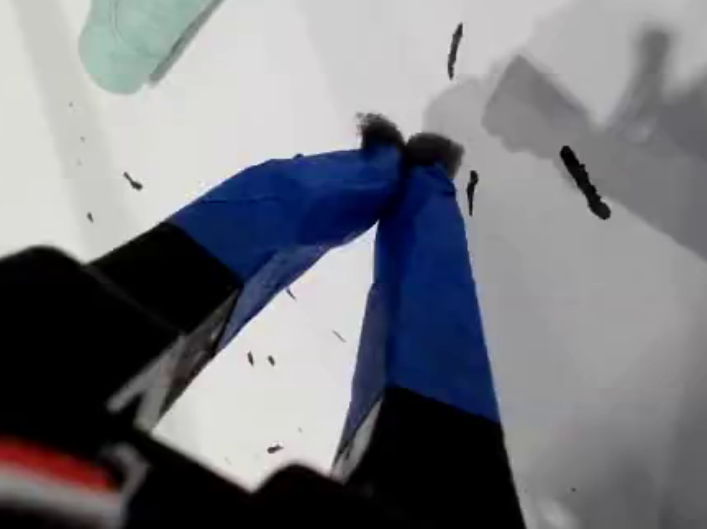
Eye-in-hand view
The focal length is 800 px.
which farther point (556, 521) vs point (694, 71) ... point (556, 521)
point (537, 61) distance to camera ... 13.7 cm
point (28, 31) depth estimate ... 30.5 cm
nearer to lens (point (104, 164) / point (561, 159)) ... point (561, 159)
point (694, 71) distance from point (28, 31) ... 26.1 cm
